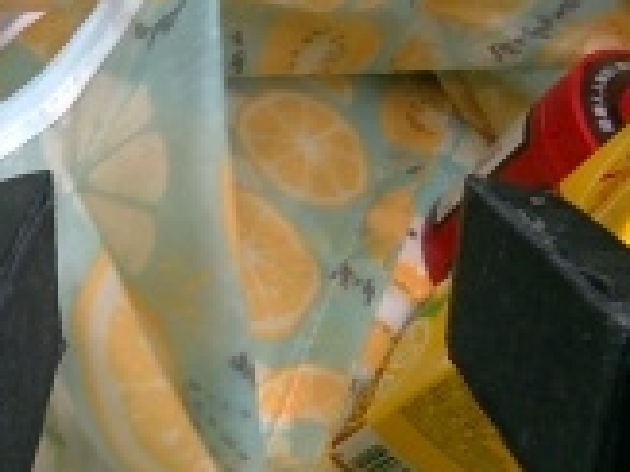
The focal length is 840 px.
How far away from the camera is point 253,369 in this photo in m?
0.135

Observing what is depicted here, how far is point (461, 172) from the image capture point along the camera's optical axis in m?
0.313

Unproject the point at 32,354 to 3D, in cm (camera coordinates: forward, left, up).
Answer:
(8.7, 3.1, -1.3)

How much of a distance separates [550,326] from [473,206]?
2.0 cm

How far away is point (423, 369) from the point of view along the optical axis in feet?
0.674

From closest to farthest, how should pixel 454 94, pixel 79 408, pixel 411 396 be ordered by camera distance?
pixel 79 408 < pixel 411 396 < pixel 454 94

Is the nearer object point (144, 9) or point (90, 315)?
point (90, 315)

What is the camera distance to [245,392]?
5.27 inches

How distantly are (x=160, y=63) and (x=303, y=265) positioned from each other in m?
0.119

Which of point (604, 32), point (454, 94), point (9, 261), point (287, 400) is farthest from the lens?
point (454, 94)

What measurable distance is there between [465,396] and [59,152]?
10.4 centimetres

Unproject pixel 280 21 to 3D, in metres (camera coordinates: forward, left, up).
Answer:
(0.256, 0.011, 0.065)

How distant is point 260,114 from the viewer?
0.925ft

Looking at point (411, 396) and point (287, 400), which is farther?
point (287, 400)

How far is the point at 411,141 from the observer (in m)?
0.311

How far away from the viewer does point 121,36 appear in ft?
0.501

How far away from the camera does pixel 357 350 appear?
0.250 metres

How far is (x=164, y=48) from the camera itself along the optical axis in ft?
0.485

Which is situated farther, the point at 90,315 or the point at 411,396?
the point at 411,396

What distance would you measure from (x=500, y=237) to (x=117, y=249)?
0.069 metres

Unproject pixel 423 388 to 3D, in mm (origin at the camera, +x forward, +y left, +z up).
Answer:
(196, -23, -34)

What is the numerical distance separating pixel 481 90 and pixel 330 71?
6.1 centimetres
